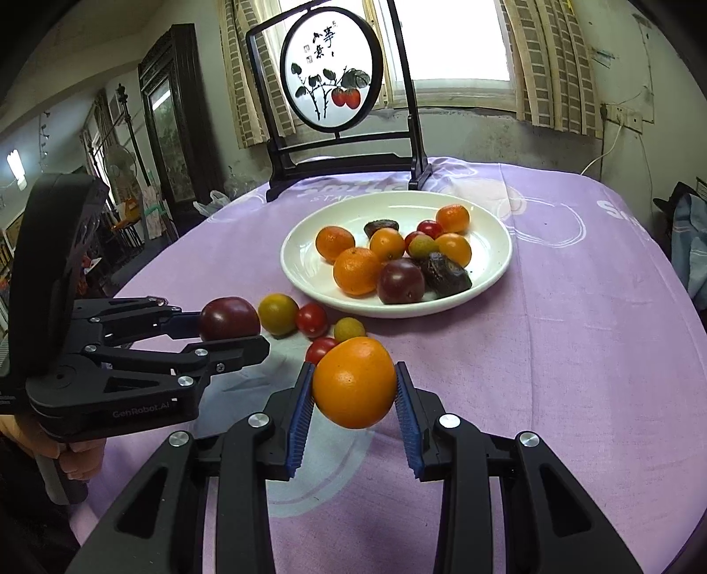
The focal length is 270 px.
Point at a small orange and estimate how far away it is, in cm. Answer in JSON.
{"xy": [335, 239], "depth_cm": 28.4}
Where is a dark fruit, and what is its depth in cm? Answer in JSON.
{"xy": [401, 280], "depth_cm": 19.7}
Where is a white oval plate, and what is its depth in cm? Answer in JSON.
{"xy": [305, 268], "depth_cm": 29.6}
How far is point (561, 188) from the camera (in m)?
0.363
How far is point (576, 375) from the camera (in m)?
0.146
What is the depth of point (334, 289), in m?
0.267
